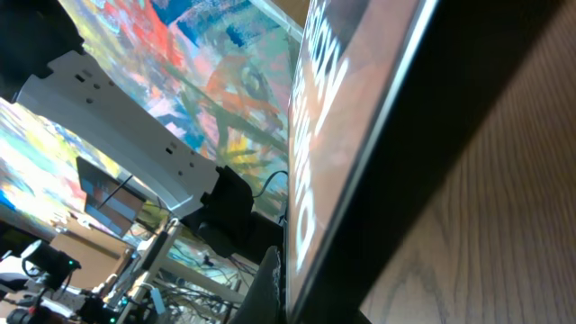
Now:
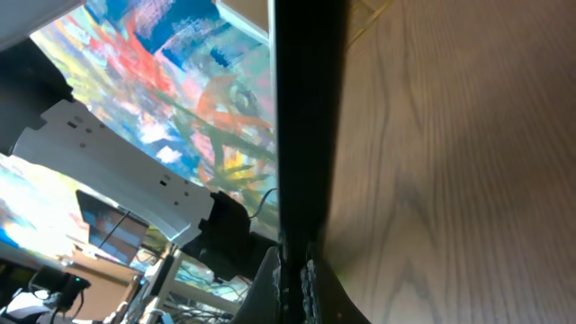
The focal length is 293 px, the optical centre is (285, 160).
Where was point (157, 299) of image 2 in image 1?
[148, 273]
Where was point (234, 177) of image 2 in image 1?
[236, 161]
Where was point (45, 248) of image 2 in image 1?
[40, 213]
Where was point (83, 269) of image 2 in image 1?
[76, 237]
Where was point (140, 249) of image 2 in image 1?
[135, 224]
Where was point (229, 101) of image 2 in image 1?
[240, 82]
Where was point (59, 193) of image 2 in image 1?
[60, 158]
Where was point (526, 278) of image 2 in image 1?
[547, 280]
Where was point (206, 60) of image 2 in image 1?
[221, 38]
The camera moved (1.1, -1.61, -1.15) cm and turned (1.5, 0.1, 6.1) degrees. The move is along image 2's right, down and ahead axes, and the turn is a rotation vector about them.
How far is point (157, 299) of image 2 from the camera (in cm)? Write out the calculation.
Match in image 1: (148, 273)
Lens distortion: small
Corrected for the turn = (148, 273) rotated by (-1.5, -0.1, -6.1) degrees = (159, 296)
Disparity in y = 296 - 299 = -3 px, too small to triangulate
Estimated depth ≈ 132.4 cm
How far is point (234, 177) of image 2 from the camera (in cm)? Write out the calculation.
Match in image 1: (236, 161)
Lens distortion: small
Corrected for the turn = (236, 161) rotated by (-1.5, -0.1, -6.1) degrees = (236, 174)
Disparity in y = 174 - 177 = -3 px, too small to triangulate
Estimated depth ≈ 135.4 cm
